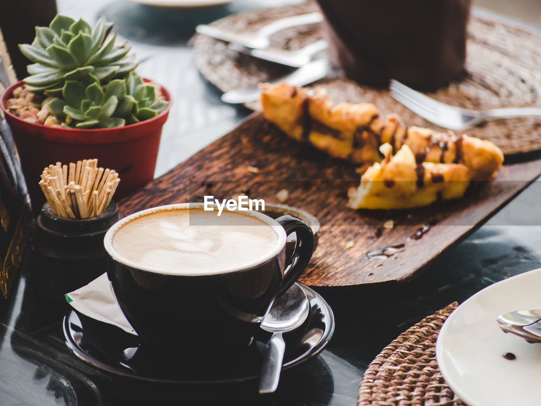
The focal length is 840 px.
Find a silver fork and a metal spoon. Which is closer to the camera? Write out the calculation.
Silver fork: at (261, 34), depth ~ 94.7 cm
Metal spoon: at (278, 325), depth ~ 46.6 cm
Compare the depths: 46.6 < 94.7
Answer: metal spoon
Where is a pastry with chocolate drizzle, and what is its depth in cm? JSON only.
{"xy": [370, 131], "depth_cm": 70.5}
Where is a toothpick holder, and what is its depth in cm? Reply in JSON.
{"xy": [69, 251], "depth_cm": 49.9}
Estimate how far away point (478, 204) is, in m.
0.63
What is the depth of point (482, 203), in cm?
63.2
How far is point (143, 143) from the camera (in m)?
0.60
